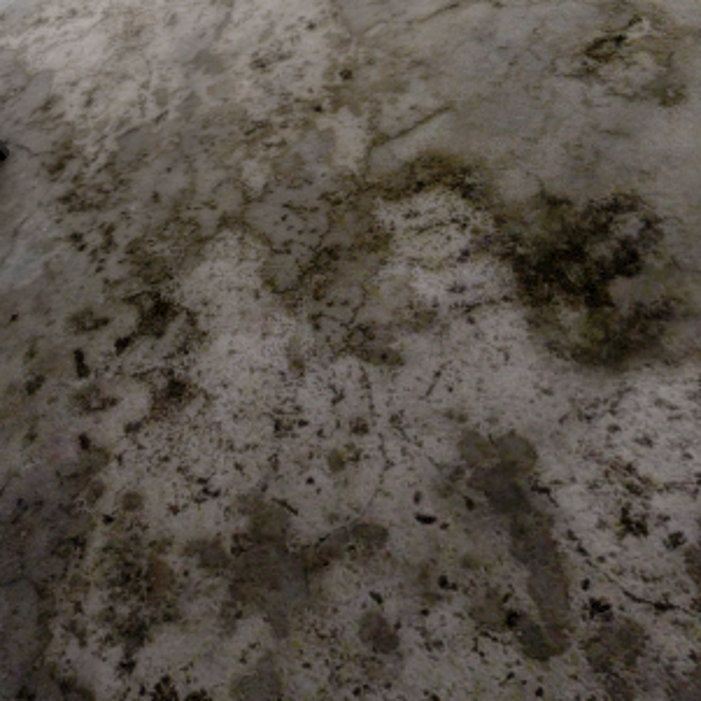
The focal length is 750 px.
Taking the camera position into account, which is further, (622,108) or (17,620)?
(622,108)

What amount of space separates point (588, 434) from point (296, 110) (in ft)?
4.57

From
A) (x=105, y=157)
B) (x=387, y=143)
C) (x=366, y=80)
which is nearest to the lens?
(x=387, y=143)

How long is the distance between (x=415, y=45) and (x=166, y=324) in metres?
1.21

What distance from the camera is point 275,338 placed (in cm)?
184

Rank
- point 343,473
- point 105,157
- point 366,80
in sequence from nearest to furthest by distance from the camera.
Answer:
point 343,473 < point 366,80 < point 105,157

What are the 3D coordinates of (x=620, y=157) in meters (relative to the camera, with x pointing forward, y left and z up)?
(1.81, -0.65, 0.48)

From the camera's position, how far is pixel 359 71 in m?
2.33

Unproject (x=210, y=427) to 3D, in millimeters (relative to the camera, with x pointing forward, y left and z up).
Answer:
(1756, 329, -166)

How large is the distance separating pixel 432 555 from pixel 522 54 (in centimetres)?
146

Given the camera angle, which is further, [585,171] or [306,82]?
[306,82]

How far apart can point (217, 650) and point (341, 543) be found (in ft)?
0.98

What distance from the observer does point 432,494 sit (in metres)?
1.51

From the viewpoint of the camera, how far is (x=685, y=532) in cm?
135

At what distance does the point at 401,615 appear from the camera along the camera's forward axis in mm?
1416

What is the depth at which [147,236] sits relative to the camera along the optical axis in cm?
220

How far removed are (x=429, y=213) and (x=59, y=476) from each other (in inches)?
44.1

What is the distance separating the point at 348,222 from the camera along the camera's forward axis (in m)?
1.98

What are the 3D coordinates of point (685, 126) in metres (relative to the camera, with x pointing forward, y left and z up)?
(1.80, -0.81, 0.55)

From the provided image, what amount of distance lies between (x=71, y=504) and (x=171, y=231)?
83cm

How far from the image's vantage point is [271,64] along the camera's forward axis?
252cm

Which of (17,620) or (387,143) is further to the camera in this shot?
(387,143)

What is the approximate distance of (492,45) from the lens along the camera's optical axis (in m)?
2.19
